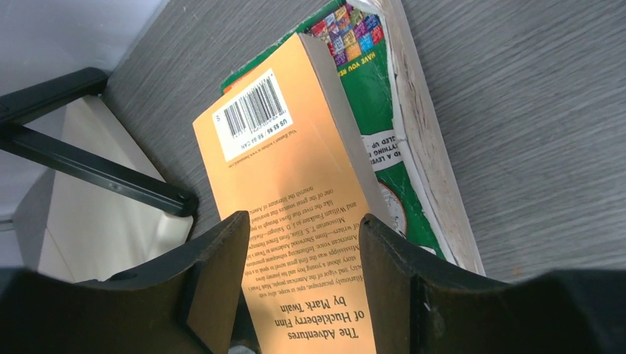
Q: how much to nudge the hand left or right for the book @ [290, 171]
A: Estimate: 0.7 cm to the left.
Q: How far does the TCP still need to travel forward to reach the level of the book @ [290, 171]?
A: It's 3.0 cm.
